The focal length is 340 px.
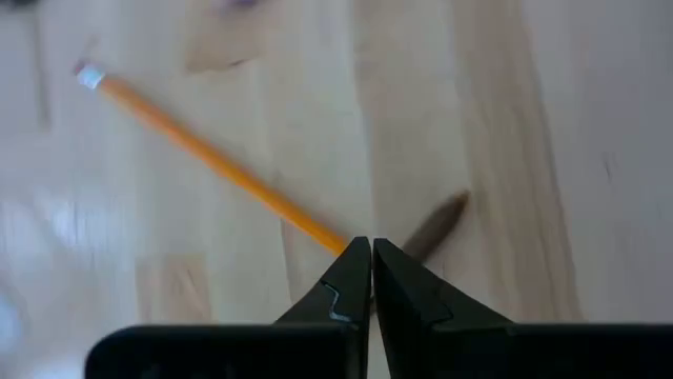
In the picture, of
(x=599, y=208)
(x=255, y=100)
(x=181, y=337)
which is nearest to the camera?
(x=181, y=337)

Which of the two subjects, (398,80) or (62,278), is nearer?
(398,80)

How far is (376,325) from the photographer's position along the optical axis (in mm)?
156

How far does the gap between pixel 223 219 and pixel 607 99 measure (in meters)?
0.182

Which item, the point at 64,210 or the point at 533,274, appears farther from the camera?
the point at 64,210

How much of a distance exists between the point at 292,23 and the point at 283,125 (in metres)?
0.051

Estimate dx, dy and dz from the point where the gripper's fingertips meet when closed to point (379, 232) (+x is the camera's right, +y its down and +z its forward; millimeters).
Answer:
(8, -1, 49)

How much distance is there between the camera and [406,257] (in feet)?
0.294

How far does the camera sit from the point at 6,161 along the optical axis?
7.99 inches

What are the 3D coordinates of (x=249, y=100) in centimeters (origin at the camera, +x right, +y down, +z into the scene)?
(-4.5, -4.7, 17.2)

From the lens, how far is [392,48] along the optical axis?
15.8 centimetres

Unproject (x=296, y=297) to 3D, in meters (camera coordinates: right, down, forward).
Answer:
(-0.021, 0.051, 0.166)

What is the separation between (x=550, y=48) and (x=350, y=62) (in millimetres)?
87

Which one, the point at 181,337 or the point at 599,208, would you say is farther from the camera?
the point at 599,208

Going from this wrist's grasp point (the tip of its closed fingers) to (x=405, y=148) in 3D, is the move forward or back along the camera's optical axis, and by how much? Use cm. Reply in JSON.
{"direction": "forward", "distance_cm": 4.7}

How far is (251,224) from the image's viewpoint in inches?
6.73

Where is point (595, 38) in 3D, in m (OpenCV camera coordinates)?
(0.107, -0.065, 0.141)

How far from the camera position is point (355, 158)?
16.1cm

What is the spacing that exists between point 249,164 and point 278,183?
1.8 centimetres

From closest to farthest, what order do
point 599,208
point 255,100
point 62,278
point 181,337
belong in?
point 181,337 < point 599,208 < point 255,100 < point 62,278

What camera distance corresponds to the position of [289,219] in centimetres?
16.6

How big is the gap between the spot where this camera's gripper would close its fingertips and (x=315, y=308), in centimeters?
4.9

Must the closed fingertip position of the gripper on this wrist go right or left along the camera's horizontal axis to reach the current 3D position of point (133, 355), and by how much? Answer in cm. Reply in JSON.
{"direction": "left", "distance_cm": 3.2}

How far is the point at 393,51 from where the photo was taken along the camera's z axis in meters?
0.158

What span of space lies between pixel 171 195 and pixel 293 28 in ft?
0.350

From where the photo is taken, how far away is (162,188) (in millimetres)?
181

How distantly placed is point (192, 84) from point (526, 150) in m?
0.166
